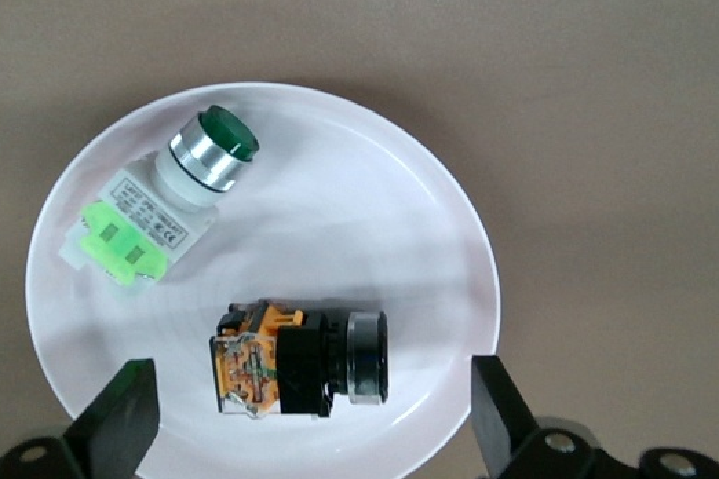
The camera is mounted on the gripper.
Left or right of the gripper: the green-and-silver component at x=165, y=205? left
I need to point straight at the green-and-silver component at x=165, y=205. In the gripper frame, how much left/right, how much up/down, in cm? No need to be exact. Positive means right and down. [-5, -5]
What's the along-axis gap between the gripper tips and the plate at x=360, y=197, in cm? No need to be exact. 5
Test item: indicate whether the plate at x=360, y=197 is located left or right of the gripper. right
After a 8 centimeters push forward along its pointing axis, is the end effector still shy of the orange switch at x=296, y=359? no
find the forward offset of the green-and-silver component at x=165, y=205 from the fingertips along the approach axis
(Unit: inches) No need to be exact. 1
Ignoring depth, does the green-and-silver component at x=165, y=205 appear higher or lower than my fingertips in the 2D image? higher
